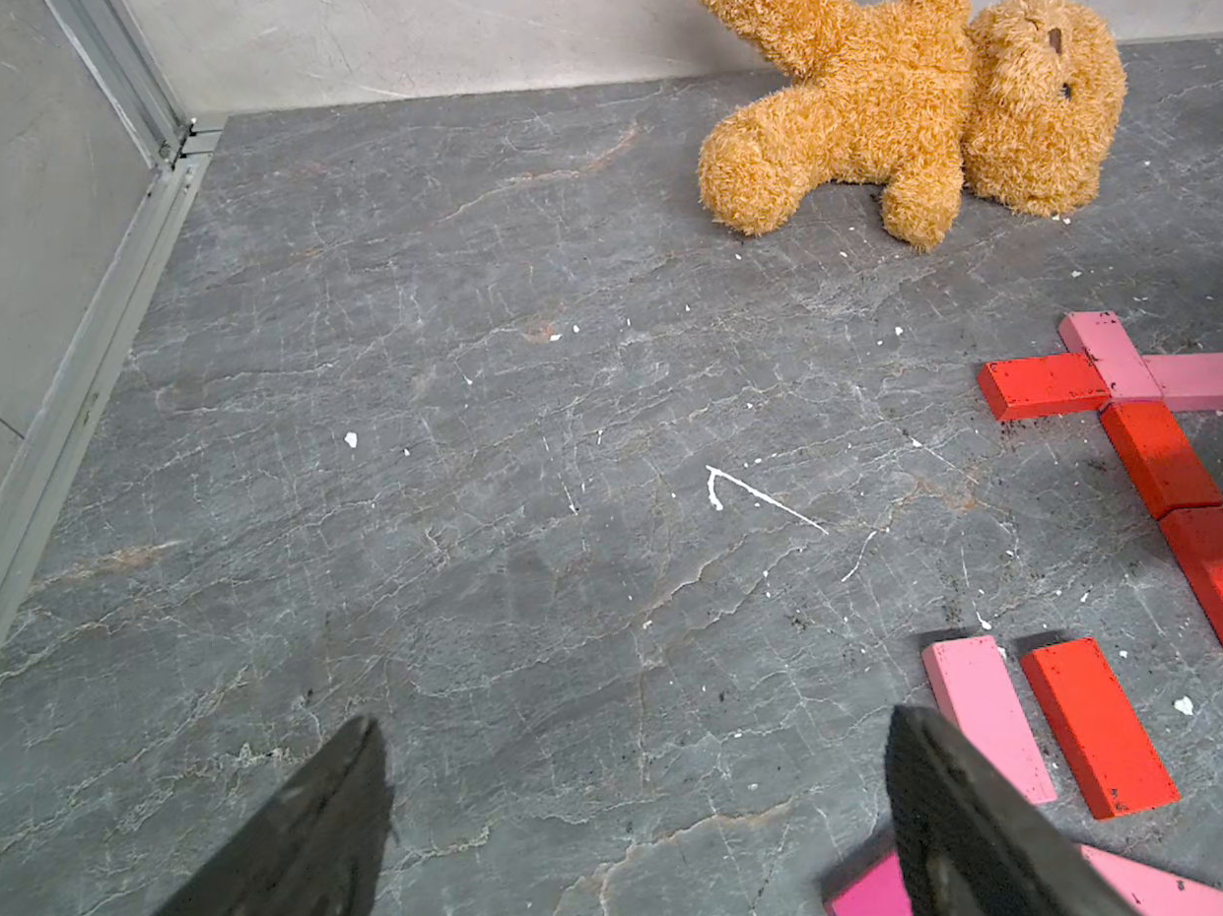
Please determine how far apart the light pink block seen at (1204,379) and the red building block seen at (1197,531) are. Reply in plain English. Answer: The distance separating the light pink block seen at (1204,379) and the red building block seen at (1197,531) is roughly 0.099 m.
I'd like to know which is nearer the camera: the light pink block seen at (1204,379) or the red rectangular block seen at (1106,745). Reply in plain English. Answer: Checking the light pink block seen at (1204,379) against the red rectangular block seen at (1106,745), the one with less depth is the red rectangular block.
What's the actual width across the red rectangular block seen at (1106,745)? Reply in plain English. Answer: In reality, the red rectangular block seen at (1106,745) is 0.034 m wide.
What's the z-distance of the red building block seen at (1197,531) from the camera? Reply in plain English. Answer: Along the camera's viewing axis, the red building block seen at (1197,531) is 0.317 m out.
